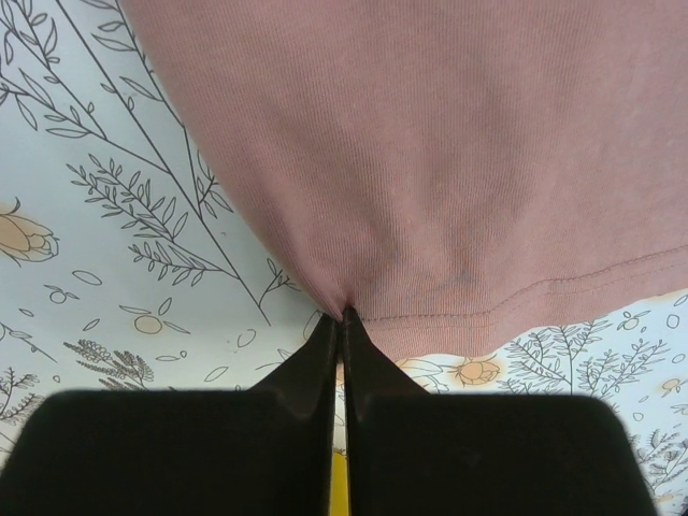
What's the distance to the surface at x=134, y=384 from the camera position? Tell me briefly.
16.5cm, roughly.
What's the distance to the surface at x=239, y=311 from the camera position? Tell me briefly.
14.5cm, roughly.
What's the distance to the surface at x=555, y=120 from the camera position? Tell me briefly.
11.1cm, roughly.
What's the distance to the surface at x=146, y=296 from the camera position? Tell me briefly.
13.7cm, roughly.
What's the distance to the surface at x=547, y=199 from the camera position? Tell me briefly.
12.6cm, roughly.
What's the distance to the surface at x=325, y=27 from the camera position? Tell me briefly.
9.1cm, roughly.
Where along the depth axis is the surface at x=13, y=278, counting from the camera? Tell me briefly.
It's about 12.7cm away.
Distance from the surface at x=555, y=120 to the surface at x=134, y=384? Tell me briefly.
Straight line: 17.1cm.
